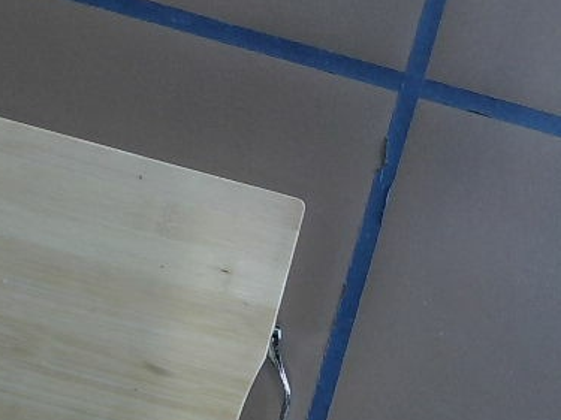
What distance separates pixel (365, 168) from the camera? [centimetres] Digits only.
35.7
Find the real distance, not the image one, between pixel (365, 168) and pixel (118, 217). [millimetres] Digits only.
127
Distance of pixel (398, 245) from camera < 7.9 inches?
no
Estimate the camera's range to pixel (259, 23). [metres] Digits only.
0.356
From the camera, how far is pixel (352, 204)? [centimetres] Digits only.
35.6
